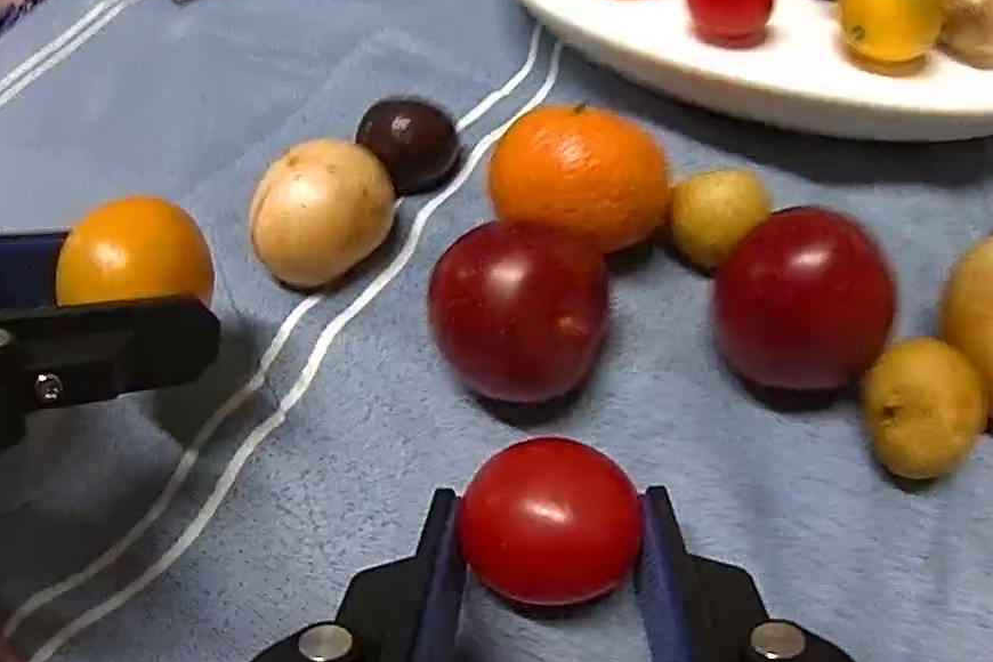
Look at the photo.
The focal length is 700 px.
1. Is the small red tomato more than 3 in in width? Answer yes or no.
no
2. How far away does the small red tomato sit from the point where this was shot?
It's about 4.1 in away.
